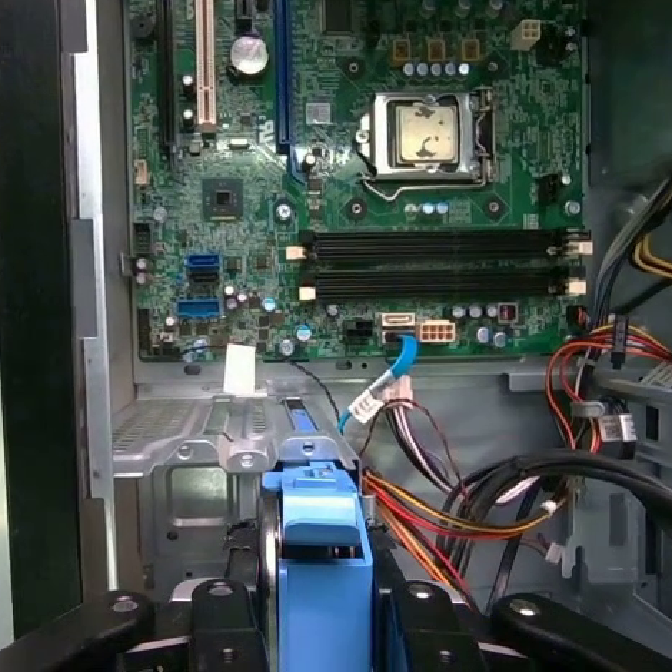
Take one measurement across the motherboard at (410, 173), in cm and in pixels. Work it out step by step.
Real size ~ 24.2 cm
Edge pixels: (133, 173), (582, 173)
Size in the image = 582 - 133 = 449 px
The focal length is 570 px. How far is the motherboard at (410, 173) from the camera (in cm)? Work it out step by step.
Distance = focal length * real size / size in the image = 570 * 24.2 / 449 = 30.7 cm
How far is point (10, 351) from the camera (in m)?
0.146
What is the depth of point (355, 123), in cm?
30.0
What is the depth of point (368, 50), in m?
0.298
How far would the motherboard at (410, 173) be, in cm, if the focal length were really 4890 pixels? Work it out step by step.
Distance = focal length * real size / size in the image = 4890 * 24.2 / 449 = 263.6 cm
